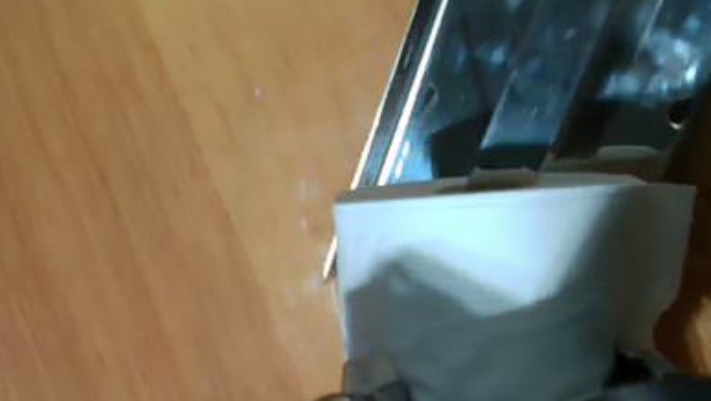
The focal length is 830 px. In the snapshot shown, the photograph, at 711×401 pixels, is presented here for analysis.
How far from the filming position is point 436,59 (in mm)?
300

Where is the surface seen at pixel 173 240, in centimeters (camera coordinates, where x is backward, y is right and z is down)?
(-34.8, -7.6, 1.6)

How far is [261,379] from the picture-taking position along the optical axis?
1.127 feet

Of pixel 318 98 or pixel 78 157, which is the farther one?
pixel 78 157

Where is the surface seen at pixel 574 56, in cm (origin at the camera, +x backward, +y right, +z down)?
(-26.5, 7.0, -4.6)

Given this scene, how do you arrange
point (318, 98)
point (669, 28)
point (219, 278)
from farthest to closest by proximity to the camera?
point (219, 278) → point (318, 98) → point (669, 28)

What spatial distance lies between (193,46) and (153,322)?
0.117 metres

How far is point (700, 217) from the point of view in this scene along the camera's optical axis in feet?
0.946

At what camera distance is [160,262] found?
35.0 centimetres

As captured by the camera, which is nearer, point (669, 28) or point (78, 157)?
point (669, 28)

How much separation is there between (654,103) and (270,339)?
173 mm

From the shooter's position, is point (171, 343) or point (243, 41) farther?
point (171, 343)

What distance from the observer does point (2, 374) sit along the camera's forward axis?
14.94 inches

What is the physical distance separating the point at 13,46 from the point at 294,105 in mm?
130

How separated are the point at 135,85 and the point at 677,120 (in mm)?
210

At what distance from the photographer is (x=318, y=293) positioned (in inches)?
13.07

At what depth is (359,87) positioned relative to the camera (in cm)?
31.7

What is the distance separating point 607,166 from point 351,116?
97mm

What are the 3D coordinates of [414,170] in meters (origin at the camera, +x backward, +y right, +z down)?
(-0.306, 0.022, -0.011)

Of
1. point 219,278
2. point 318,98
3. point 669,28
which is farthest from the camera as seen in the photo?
point 219,278

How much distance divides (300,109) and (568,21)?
0.110 meters

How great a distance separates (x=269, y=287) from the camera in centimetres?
33.8

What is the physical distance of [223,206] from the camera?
1.114 feet
